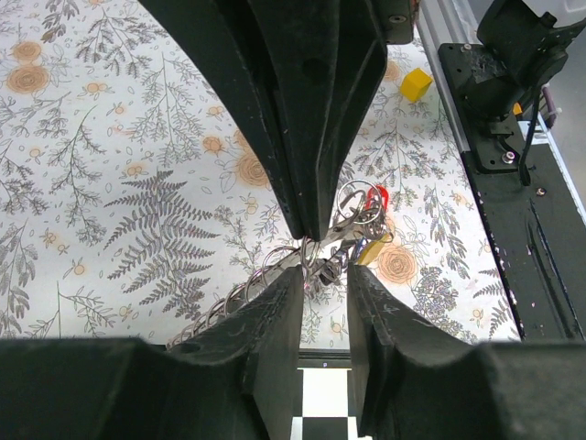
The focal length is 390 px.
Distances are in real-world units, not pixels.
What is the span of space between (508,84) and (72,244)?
1.534ft

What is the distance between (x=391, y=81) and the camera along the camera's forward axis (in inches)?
19.17

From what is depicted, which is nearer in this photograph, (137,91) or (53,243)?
(53,243)

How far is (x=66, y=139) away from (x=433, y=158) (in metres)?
0.390

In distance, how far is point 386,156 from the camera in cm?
43.8

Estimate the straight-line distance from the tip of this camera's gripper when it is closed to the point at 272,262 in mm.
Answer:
231

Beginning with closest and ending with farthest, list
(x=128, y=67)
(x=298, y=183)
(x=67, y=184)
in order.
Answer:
(x=298, y=183), (x=67, y=184), (x=128, y=67)

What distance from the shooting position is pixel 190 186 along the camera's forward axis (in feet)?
1.323

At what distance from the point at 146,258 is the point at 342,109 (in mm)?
287

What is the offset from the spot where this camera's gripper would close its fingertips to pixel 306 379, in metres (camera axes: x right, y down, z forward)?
(0.000, 0.108, 0.165)

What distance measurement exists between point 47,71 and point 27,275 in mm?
231

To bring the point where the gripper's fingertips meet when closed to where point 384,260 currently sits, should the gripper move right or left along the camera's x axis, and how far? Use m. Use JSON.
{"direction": "right", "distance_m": 0.079}

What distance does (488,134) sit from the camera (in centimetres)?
44.7

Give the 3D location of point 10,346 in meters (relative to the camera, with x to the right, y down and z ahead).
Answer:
(-0.024, 0.011, 0.035)

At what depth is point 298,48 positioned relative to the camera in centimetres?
9.7

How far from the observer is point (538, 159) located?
448mm

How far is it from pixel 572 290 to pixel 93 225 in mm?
477

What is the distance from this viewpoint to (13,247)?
0.365 metres

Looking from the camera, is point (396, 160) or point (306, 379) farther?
point (396, 160)

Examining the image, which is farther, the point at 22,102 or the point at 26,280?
the point at 22,102

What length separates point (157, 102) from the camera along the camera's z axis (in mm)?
445

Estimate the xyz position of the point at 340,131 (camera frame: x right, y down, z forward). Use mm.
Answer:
(19, -35, 154)

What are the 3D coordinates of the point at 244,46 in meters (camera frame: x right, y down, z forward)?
(-0.012, -0.045, 0.104)

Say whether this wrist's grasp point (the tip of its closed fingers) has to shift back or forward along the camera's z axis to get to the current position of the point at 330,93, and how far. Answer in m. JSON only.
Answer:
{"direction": "back", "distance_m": 0.041}

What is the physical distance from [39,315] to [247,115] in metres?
0.315

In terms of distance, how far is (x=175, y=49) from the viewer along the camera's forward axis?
0.480m

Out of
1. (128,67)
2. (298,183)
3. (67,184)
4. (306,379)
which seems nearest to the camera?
(298,183)
